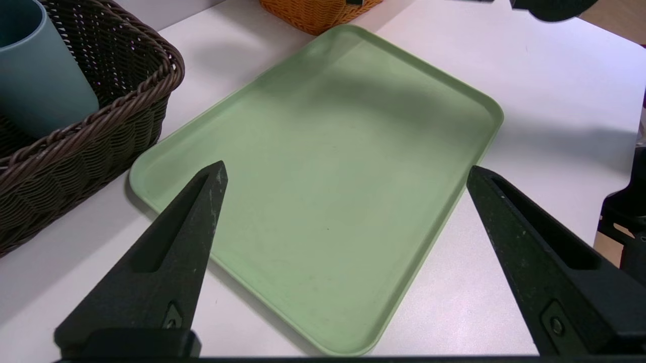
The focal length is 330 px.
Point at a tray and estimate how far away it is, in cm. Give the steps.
Location: (351, 137)
Edges: (207, 110), (433, 240)
Size in pixels = √((433 - 207)² + (240 - 110)²) = 261 px
Physical size ≈ 27.1 cm
Distance = focal length · physical size / size in pixels = 330 · 27.1 / 261 = 34.3 cm
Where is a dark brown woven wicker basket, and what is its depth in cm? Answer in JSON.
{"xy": [111, 141], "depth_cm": 25.3}
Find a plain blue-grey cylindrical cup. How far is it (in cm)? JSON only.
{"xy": [48, 97], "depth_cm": 25.7}
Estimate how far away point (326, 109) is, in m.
0.392
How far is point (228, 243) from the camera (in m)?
0.285
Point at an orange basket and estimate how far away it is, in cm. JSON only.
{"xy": [313, 15], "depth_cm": 44.6}
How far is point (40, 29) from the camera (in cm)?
23.3
